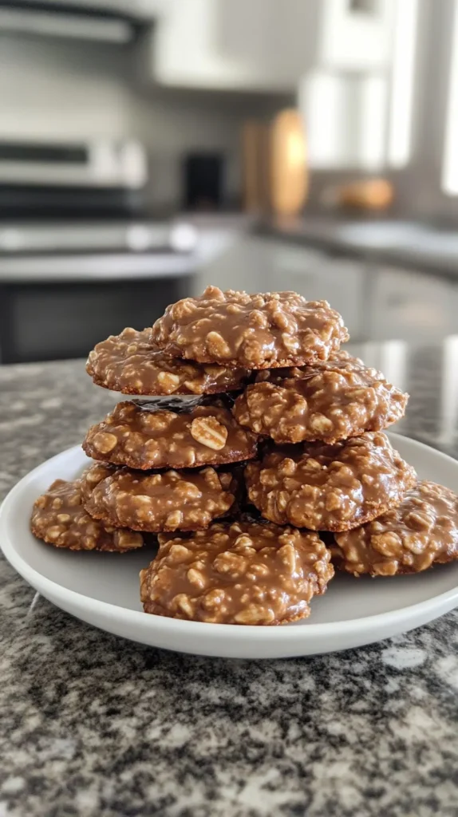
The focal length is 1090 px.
the no-bake peanut butter cookie at x=250, y=329 depth from viewpoint (centimeters)	41.0
the surface at x=236, y=609 z-depth (centimeters)	39.2
the surface at x=207, y=680 camera range (centimeters)	39.6
the surface at x=452, y=698 camera range (centimeters)	39.3
measured depth of the surface at x=301, y=465 (centimeters)	41.6
